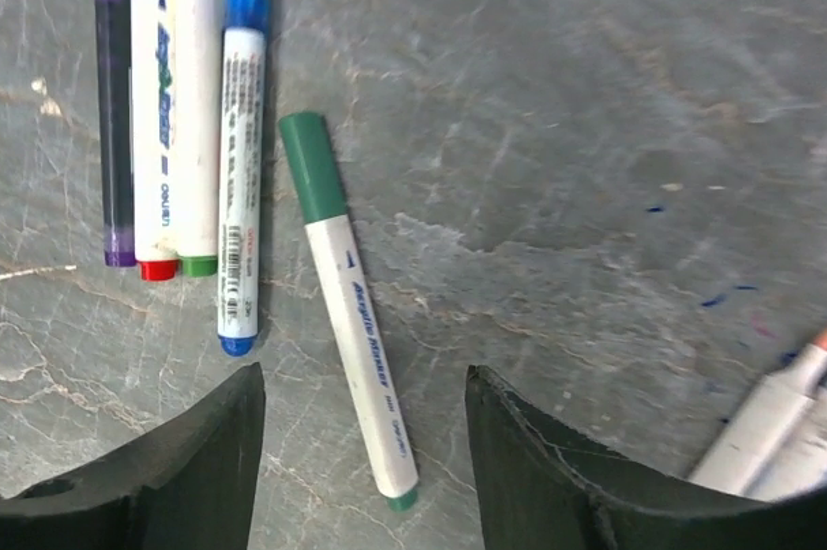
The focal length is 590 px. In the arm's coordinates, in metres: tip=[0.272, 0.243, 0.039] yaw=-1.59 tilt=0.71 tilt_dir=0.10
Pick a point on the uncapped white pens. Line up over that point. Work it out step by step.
Uncapped white pens: pixel (805, 405)
Where the gripper would land: (375, 351)
Gap right in the image: about 0.120 m
Gap up in the image: about -0.012 m
Image right, in the arm's axes = (cos(yaw), sin(yaw)) = (cos(-1.59), sin(-1.59)) = (-0.019, -1.000)
Image up, in the arm's axes = (-sin(yaw), cos(yaw)) = (1.000, -0.019)
Move = gap right * image right + gap up * image up = 0.120 * (-0.019, -1.000) + (-0.012) * (1.000, -0.019) = (-0.014, -0.120) m
Goal = tip + move = (0.272, 0.243) + (-0.014, -0.120) = (0.258, 0.123) m
Length of the move = sqrt((-0.014)^2 + (-0.120)^2) = 0.121 m
Lined up already (within 0.02 m)? 0.121 >= 0.02, so no
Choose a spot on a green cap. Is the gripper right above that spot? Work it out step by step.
Green cap: pixel (314, 169)
Where the gripper would land: (375, 351)
Gap right in the image: about -0.017 m
Gap up in the image: about 0.053 m
Image right, in the arm's axes = (cos(yaw), sin(yaw)) = (cos(-1.59), sin(-1.59)) = (-0.019, -1.000)
Image up, in the arm's axes = (-sin(yaw), cos(yaw)) = (1.000, -0.019)
Move = gap right * image right + gap up * image up = -0.017 * (-0.019, -1.000) + 0.053 * (1.000, -0.019) = (0.053, 0.016) m
Goal = tip + move = (0.272, 0.243) + (0.053, 0.016) = (0.325, 0.259) m
Length of the move = sqrt(0.053^2 + 0.016^2) = 0.055 m
Lined up (within 0.02 m)? 0.055 >= 0.02, so no
